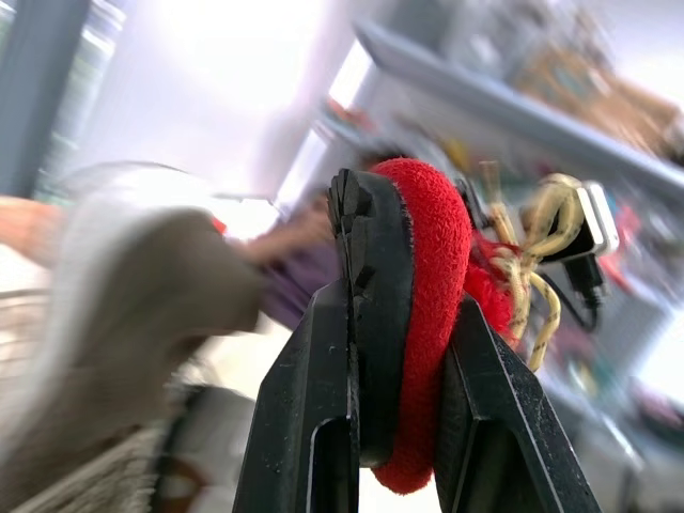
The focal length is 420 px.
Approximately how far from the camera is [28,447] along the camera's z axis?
187mm

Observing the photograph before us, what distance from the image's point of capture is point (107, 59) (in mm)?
928

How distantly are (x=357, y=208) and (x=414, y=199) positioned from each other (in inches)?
0.48

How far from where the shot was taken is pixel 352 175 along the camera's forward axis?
91 millimetres

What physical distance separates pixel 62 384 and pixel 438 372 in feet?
0.62

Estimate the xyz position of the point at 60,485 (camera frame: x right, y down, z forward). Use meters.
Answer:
(-0.130, 0.105, 0.191)

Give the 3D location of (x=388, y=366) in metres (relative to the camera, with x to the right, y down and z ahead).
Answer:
(0.007, 0.018, 0.068)

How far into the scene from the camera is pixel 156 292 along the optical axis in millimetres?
186

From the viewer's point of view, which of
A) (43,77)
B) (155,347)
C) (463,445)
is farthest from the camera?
(43,77)

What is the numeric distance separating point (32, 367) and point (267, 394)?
18.9 cm

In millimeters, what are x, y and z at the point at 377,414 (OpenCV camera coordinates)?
(5, 26, 70)

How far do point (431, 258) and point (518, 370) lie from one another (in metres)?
0.02

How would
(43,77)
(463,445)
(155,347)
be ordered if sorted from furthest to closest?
(43,77), (155,347), (463,445)

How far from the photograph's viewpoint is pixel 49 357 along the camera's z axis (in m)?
0.19

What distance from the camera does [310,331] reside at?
2.75 inches

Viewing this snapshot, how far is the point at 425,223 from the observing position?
73 mm

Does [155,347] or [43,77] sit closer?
[155,347]

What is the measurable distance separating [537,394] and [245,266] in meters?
0.18

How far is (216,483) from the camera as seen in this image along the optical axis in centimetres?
21.7

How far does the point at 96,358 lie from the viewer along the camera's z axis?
18.6 centimetres

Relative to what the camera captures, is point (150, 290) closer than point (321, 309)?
No

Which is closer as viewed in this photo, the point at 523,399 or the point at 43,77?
the point at 523,399
